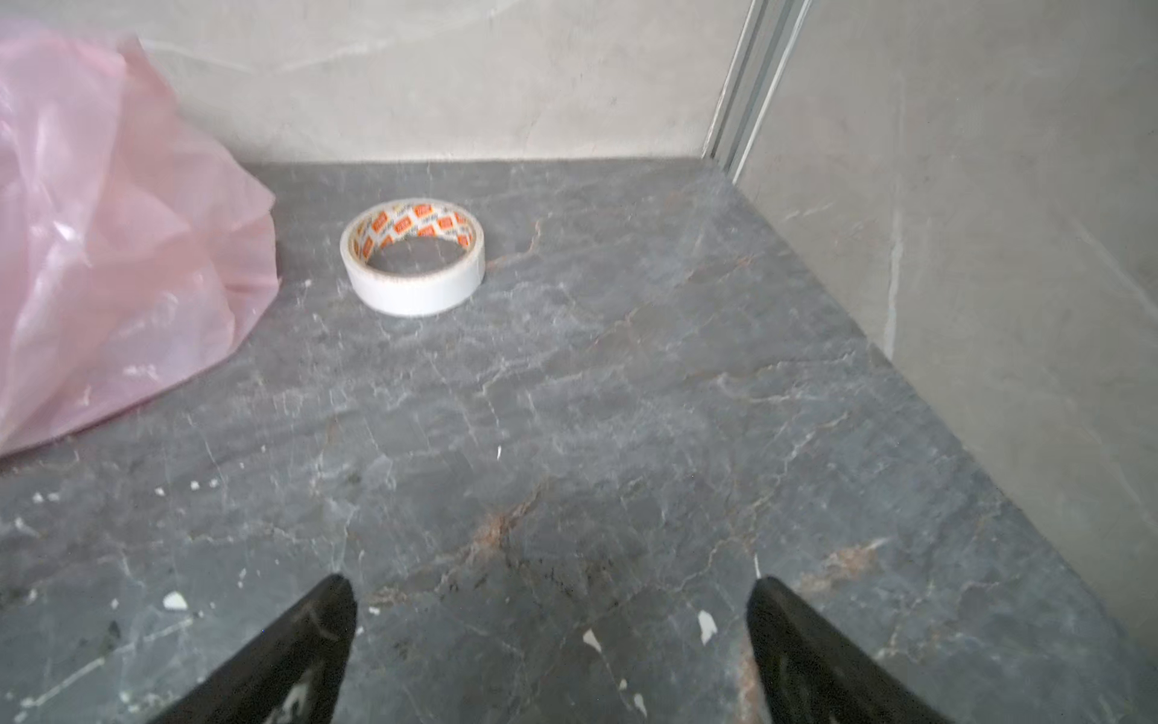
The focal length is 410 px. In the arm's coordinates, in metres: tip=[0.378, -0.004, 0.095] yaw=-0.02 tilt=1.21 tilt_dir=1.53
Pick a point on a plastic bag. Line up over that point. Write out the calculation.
Plastic bag: at (139, 273)
Spot straight below the gripper: (535, 659)
Gap right in the image ≈ -0.176 m
Gap up in the image ≈ 0.118 m
Image right, in the arm's axes = (cos(yaw), sin(yaw)) = (cos(-0.02), sin(-0.02)) = (1.000, -0.020)
Image up, in the arm's axes = (-sin(yaw), cos(yaw)) = (0.020, 1.000)
Move = gap right × image right + gap up × image up = -0.176 × (1.000, -0.020) + 0.118 × (0.020, 1.000) = (-0.174, 0.122) m
Goal = tip + move = (0.378, -0.004) + (-0.174, 0.122) = (0.204, 0.118) m
Length of the move = √((-0.174)² + 0.122²) = 0.213 m
Lined up before moving (within 0.02 m)? 0.213 ≥ 0.02, so no
